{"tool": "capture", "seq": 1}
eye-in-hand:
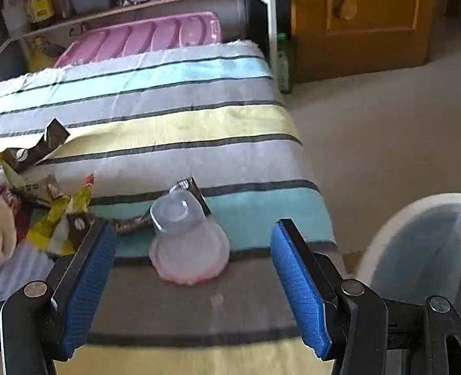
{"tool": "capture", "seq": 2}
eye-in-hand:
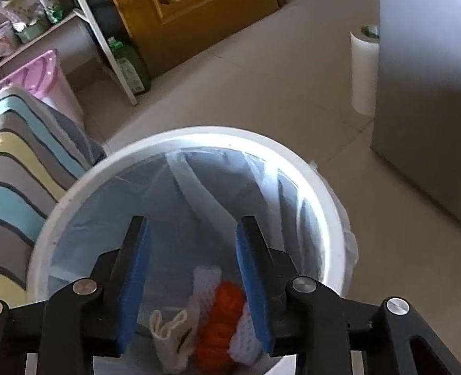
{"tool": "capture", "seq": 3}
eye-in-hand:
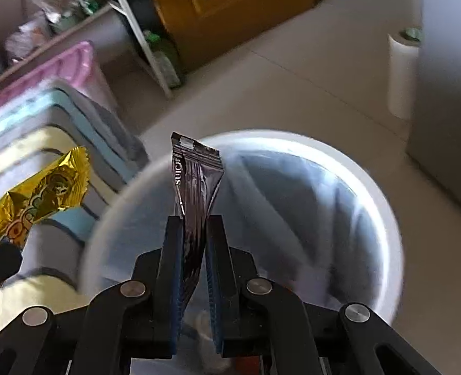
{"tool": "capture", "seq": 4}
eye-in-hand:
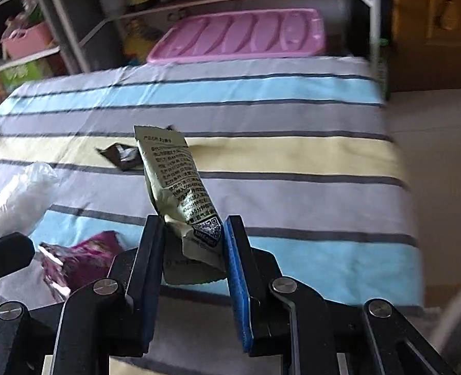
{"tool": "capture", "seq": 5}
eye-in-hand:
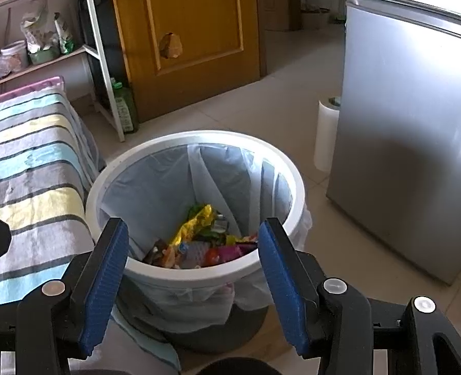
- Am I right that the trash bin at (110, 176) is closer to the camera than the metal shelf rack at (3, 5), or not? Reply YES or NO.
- YES
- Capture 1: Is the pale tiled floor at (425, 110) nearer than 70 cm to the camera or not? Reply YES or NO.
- NO
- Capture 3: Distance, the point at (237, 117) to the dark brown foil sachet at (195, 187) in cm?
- 92.6 cm
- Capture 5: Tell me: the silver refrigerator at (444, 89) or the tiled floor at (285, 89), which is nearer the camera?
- The silver refrigerator
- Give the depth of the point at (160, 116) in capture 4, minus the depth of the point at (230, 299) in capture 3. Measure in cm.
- 24.7 cm
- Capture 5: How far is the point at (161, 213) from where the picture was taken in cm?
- 45.3 cm
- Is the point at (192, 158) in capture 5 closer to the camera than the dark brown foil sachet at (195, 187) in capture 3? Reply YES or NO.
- NO
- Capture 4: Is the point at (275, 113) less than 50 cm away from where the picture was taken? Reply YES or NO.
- YES
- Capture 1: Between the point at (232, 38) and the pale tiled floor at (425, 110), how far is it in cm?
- 89.5 cm
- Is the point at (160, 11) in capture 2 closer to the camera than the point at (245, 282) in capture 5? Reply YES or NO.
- NO
